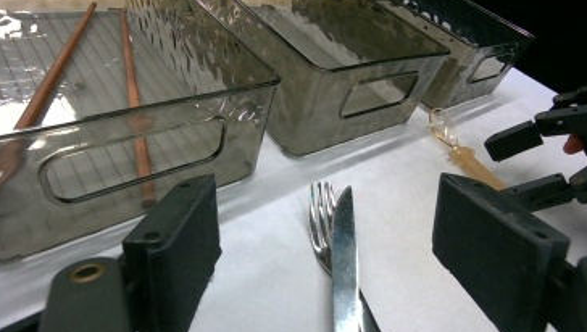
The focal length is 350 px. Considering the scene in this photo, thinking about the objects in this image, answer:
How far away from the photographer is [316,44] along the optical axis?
1.367 feet

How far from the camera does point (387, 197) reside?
0.857 ft

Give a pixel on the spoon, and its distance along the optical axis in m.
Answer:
[463, 152], 0.310 m

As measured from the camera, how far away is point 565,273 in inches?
2.62

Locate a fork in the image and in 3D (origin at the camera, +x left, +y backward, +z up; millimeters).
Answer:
(323,213), at (-20, -227, -31)

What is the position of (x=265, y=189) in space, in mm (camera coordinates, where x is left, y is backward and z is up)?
(19, -237, -16)

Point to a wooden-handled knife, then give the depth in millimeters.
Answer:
(345, 252), 203 millimeters

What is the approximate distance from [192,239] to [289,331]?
0.383ft

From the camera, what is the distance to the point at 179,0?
26.1 centimetres

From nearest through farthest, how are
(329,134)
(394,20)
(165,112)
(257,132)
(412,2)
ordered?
(165,112), (257,132), (329,134), (394,20), (412,2)

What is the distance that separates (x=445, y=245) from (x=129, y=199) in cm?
15.3

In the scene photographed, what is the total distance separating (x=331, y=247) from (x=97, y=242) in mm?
127

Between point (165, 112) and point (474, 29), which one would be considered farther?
point (474, 29)

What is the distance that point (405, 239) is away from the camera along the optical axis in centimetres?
23.5

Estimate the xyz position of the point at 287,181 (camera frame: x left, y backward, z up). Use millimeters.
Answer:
(4, -248, -11)

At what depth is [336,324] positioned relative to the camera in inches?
6.84

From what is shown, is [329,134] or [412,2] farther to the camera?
[412,2]

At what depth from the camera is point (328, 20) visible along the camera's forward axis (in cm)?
39.6

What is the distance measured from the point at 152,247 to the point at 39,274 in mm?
140

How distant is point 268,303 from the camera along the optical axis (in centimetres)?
18.1
